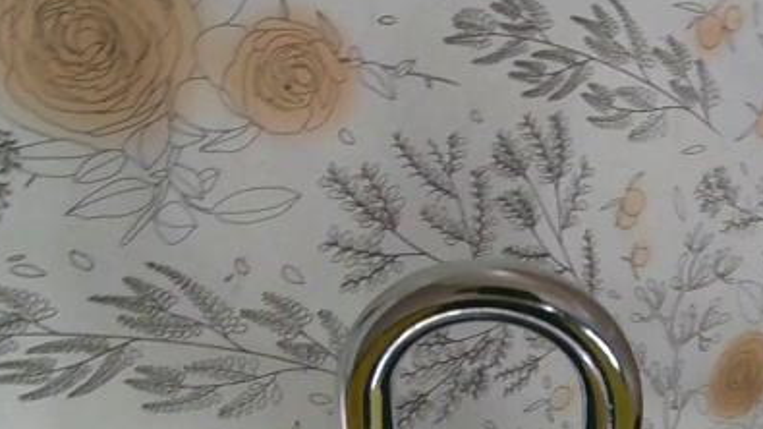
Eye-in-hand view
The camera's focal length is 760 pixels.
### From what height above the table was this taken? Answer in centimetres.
17.5 centimeters

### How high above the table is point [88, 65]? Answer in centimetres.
0.0 centimeters

